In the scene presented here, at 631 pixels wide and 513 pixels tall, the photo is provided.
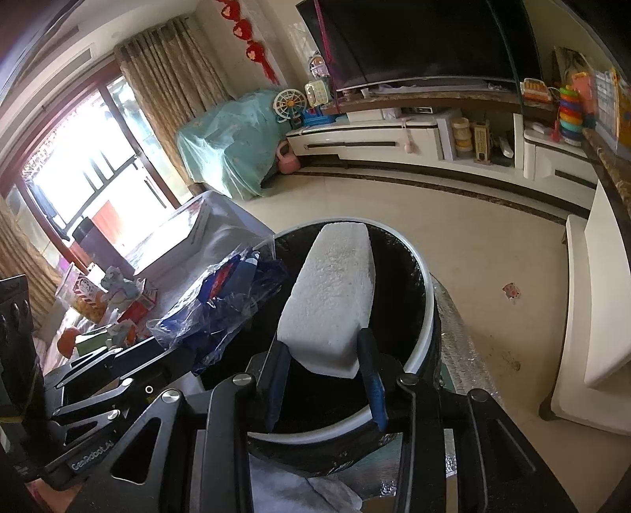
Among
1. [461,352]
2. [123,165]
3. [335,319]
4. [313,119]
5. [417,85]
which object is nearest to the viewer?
[335,319]

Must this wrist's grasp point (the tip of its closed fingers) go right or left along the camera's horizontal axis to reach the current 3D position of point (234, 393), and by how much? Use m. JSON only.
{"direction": "left", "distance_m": 0.030}

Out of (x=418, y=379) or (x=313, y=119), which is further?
(x=313, y=119)

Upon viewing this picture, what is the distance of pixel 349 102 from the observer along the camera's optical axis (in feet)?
3.42

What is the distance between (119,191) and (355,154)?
3.11m

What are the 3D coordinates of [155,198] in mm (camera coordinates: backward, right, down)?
(-2706, -2262, -982)

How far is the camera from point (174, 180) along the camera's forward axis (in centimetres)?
196.6

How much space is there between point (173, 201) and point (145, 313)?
2.25 m

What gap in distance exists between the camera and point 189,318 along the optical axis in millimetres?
139

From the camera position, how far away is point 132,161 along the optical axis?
7.513 feet

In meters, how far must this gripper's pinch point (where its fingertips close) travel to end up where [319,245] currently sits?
0.05

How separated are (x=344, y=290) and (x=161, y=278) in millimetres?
352

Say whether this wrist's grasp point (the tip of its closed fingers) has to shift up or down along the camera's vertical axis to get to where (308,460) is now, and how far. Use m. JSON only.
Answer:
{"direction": "down", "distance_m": 0.069}

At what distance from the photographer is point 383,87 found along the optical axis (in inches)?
37.33

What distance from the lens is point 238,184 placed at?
59.99 inches

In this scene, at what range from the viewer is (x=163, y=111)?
4.925 ft

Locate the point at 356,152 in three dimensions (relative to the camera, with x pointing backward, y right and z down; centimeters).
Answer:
(-122.2, 20.5, -64.3)

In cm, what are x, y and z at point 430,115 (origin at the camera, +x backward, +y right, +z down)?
(-84.3, 49.4, -68.6)

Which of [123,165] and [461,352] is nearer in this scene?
[461,352]

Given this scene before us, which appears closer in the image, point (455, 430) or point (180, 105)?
point (455, 430)

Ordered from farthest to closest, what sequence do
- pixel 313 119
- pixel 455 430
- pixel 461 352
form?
pixel 313 119 → pixel 461 352 → pixel 455 430

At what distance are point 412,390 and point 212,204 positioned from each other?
0.52m

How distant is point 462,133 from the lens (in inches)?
30.02

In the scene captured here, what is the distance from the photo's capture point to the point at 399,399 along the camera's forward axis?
0.238ft

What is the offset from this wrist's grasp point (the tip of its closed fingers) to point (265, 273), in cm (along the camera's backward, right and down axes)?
(-4.3, -4.0, -3.4)

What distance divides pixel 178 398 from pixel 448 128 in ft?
3.66

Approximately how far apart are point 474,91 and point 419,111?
0.989 feet
